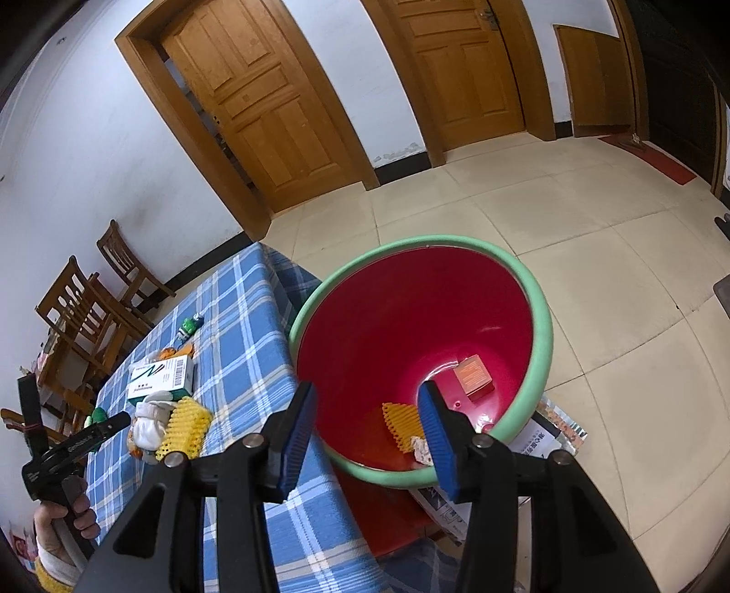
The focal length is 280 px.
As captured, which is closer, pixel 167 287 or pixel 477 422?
pixel 477 422

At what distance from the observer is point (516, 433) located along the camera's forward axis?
14.9 cm

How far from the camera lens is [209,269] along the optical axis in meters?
2.007

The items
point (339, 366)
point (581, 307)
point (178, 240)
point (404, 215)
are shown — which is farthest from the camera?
point (178, 240)

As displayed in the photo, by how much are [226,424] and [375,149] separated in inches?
65.84

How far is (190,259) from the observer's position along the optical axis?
1.915m

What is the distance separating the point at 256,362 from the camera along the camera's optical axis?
24.7cm

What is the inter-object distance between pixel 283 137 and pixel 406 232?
3.851 feet

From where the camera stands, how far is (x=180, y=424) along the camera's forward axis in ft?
0.711

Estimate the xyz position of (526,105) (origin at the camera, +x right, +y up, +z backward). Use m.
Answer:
(1.139, 1.502, -1.310)

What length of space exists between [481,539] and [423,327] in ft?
1.199

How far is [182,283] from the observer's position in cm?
206.9

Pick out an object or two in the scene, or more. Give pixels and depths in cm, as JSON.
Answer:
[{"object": "red bin", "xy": [544, 328], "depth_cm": 16.3}, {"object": "orange box", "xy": [474, 377], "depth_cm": 37.9}, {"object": "small scrap", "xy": [419, 449], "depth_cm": 33.6}]

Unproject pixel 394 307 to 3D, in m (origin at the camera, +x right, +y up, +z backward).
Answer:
(0.038, 0.012, -0.362)

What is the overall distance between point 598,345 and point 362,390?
0.692m

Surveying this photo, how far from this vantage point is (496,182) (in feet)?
4.016

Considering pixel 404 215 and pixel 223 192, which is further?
pixel 223 192

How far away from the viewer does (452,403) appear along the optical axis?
41.0 centimetres
